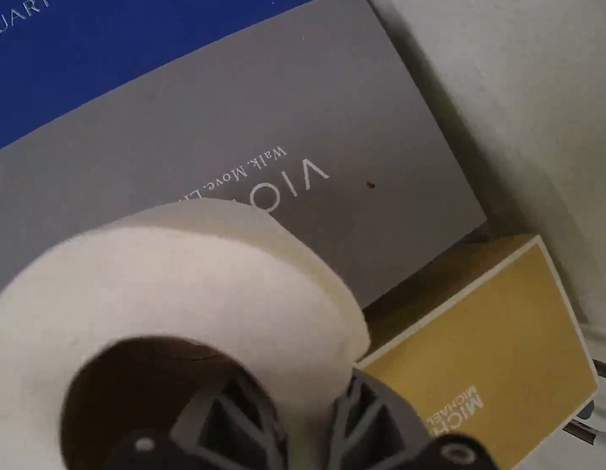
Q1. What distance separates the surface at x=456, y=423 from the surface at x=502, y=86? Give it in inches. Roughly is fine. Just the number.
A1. 10

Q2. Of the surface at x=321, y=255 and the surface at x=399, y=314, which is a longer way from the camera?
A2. surface at x=399, y=314

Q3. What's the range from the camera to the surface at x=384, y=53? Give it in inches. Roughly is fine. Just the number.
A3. 10

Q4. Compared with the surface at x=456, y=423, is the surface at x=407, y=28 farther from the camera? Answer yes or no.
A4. Yes.

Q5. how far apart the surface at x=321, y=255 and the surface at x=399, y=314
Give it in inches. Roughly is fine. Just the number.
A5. 3

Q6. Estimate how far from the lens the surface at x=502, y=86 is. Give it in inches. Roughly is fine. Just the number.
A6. 12

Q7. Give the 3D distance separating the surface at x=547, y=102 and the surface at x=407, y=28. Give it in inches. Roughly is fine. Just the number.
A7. 6

